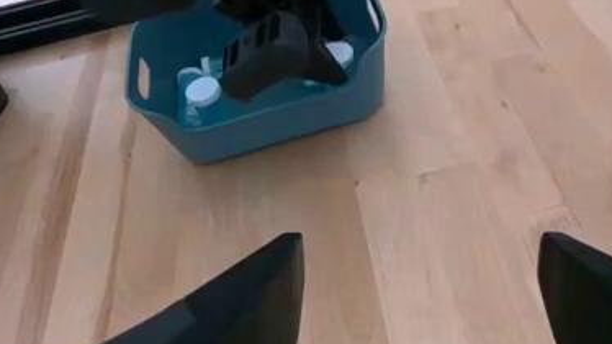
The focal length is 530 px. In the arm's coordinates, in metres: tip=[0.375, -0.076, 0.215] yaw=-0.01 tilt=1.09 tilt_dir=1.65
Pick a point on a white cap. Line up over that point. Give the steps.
White cap: at (205, 87)
Where the gripper would land: below the image
Offset right in the image: about -0.166 m
Offset up in the image: about 0.253 m
Image right, in the arm's axes = (cos(yaw), sin(yaw)) = (cos(-0.01), sin(-0.01)) = (1.000, -0.010)
Image up, in the arm's axes = (-sin(yaw), cos(yaw)) = (0.010, 1.000)
Move = offset right * image right + offset up * image up = -0.166 * (1.000, -0.010) + 0.253 * (0.010, 1.000) = (-0.163, 0.255) m
Goal = tip + move = (0.375, -0.076) + (-0.163, 0.255) = (0.212, 0.179) m
Distance to move = sqrt((-0.163)^2 + 0.255^2) = 0.303 m
Lined up before the move (within 0.02 m)? 0.303 >= 0.02, so no
